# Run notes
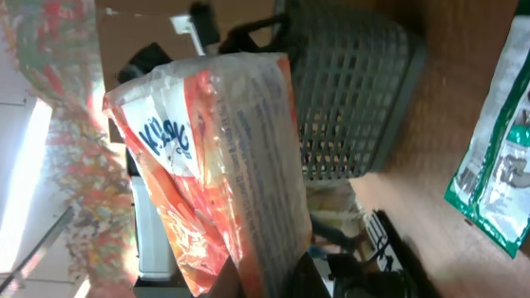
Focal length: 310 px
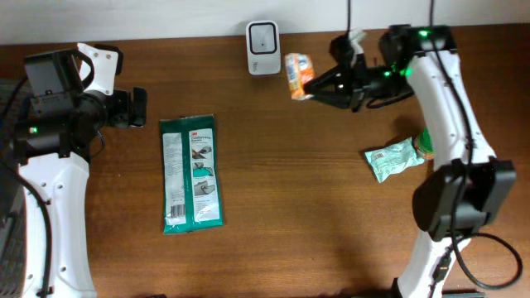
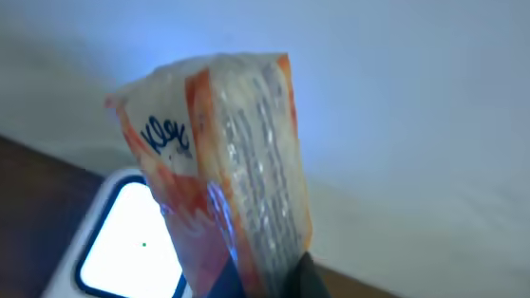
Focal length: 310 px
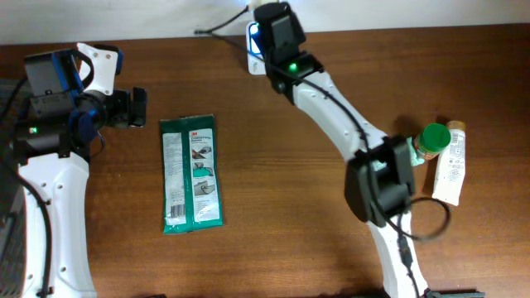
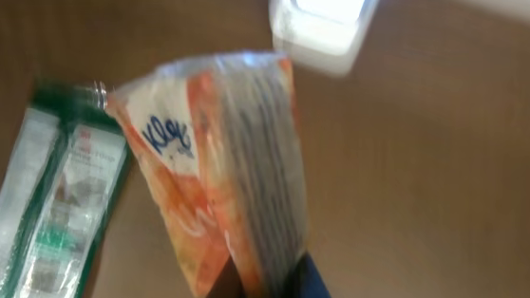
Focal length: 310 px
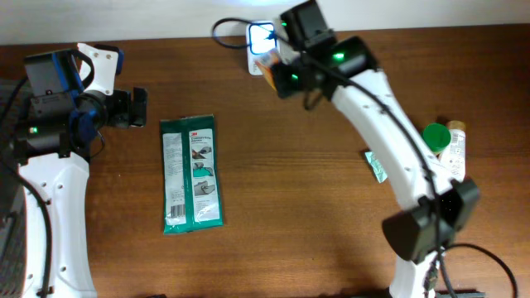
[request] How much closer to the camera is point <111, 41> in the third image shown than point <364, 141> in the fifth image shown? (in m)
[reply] 0.127m.
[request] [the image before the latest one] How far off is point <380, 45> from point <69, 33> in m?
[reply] 0.374m.
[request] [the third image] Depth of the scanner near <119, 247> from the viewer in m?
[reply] 0.213m.
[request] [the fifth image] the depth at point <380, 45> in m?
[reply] 0.349m.
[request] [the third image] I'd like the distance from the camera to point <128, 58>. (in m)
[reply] 0.217m.
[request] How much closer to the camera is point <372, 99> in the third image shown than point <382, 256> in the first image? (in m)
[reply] 0.415m.
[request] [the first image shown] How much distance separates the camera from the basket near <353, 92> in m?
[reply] 0.597m.
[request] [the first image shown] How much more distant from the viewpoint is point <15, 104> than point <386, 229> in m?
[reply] 2.083m.
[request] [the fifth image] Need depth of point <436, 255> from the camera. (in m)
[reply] 0.315m.
